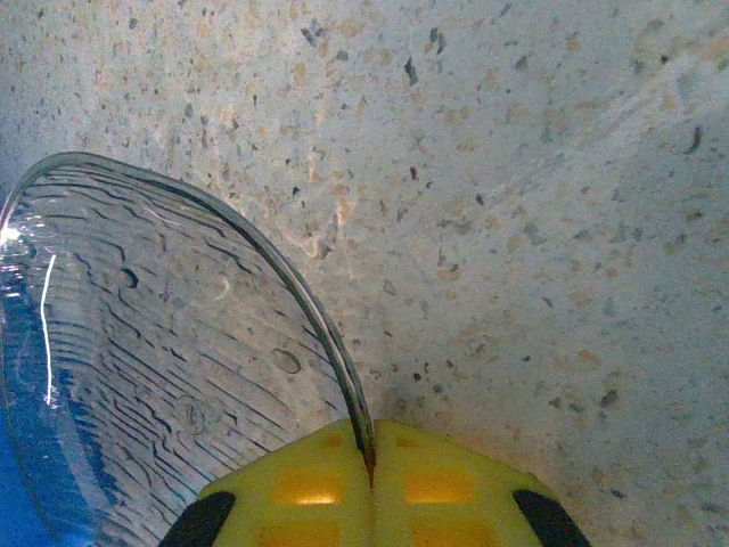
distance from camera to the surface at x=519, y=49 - 2.7 inches
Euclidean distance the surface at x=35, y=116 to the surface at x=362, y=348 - 6.5 inches
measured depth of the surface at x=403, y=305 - 3.5 inches
